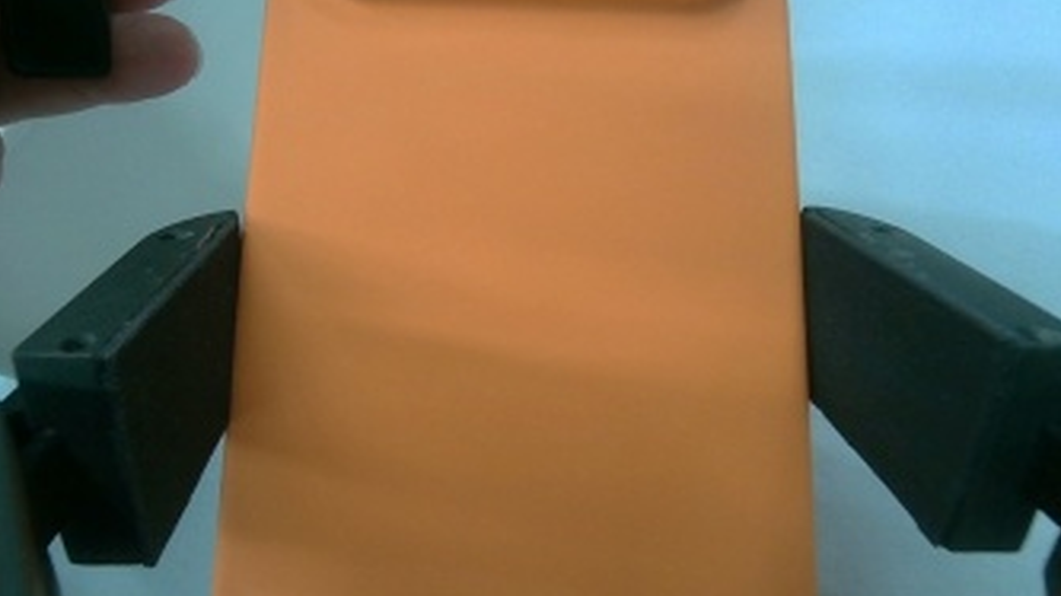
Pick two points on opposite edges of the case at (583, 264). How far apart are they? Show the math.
True size ≈ 6.4 cm
Edge pixels: (246, 264), (798, 264)
Size in pixels = 798 - 246 = 552 px
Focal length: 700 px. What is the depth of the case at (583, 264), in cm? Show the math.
Distance = focal length * true size / size in pixels = 700 * 6.4 / 552 = 8.1 cm
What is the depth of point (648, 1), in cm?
8.5
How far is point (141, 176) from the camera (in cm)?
21.8
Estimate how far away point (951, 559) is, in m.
0.118
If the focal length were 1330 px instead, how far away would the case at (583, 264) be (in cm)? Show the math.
Distance = focal length * true size / size in pixels = 1330 * 6.4 / 552 = 15.4 cm
